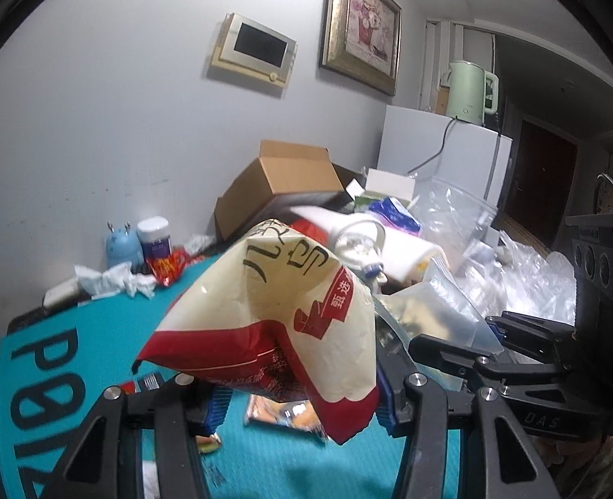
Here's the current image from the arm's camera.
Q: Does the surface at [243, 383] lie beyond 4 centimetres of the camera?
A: yes
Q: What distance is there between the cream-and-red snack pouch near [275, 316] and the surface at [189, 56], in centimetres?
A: 60.9 centimetres
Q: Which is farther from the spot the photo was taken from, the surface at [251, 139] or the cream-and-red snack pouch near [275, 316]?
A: the surface at [251, 139]
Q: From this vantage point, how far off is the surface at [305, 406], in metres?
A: 0.262 metres
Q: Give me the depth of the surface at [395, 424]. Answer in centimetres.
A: 5.9 centimetres
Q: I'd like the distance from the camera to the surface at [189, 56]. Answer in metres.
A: 0.403 metres
